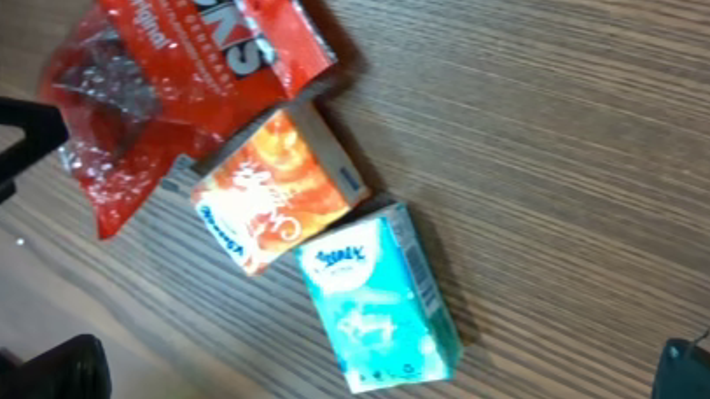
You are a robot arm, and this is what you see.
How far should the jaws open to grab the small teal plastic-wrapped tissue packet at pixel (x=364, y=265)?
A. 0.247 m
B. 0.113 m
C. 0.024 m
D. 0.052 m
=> D.
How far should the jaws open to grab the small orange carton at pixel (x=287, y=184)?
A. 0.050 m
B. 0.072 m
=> A.
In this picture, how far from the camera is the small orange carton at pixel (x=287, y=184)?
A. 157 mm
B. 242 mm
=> B.
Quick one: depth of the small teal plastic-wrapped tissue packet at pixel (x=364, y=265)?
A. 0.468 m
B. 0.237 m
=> B.
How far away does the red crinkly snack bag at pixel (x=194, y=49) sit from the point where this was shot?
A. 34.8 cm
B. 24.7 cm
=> B.
